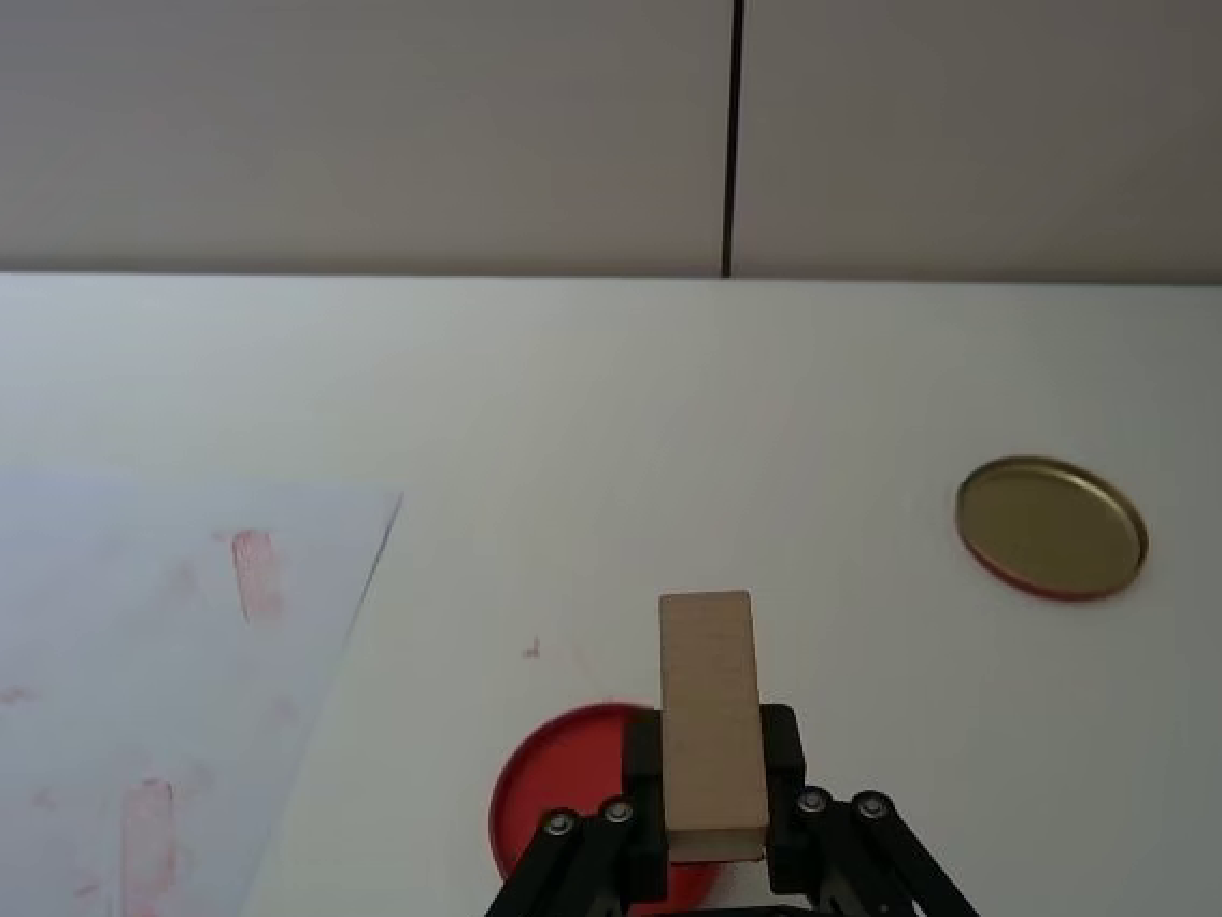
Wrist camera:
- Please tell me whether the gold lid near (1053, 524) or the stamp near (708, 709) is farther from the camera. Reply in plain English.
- Between the gold lid near (1053, 524) and the stamp near (708, 709), the greater distance from the camera belongs to the gold lid.
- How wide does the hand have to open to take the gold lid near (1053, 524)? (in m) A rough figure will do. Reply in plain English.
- A gripper closing on the gold lid near (1053, 524) needs an opening of about 0.07 metres.
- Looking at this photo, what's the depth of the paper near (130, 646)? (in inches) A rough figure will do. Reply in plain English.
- The estimated depth of the paper near (130, 646) from the camera is 11 inches.
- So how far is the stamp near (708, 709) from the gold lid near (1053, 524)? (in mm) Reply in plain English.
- A string stretched from the stamp near (708, 709) to the gold lid near (1053, 524) would measure 202 millimetres.
